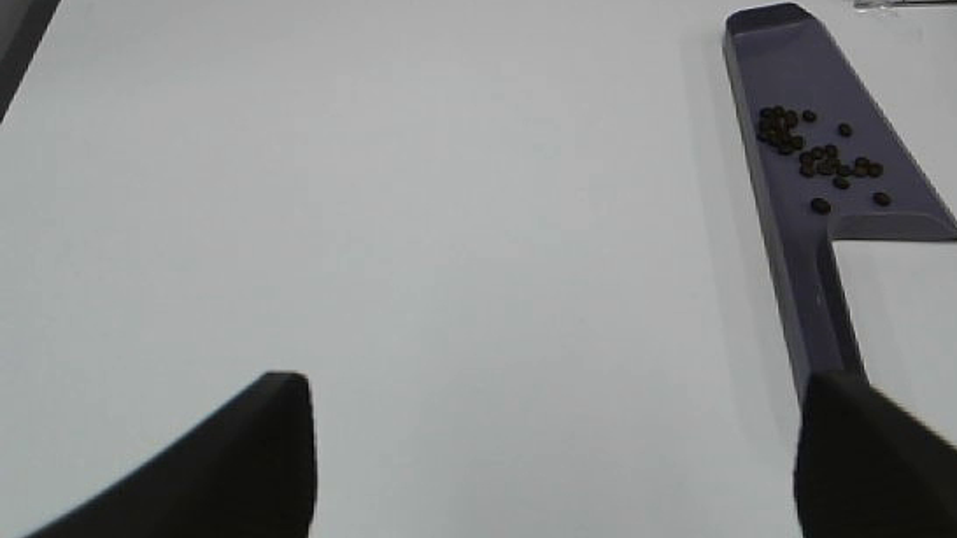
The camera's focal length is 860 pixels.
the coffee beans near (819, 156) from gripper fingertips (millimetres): 433
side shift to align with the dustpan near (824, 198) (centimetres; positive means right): +15.9
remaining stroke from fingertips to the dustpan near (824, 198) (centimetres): 36.3
